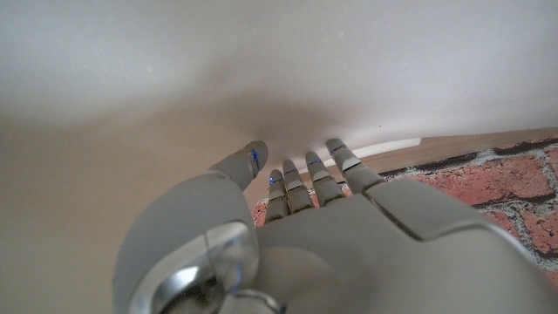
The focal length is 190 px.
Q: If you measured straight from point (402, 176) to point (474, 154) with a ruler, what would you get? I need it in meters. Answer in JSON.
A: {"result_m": 0.104}
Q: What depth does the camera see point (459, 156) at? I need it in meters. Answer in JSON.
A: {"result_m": 0.317}
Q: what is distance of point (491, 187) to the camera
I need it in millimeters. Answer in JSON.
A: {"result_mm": 290}
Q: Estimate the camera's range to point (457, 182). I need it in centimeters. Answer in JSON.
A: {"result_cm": 30.9}
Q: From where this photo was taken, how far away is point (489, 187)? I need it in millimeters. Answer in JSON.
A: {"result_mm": 291}
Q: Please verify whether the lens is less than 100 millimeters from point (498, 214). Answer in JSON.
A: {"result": false}
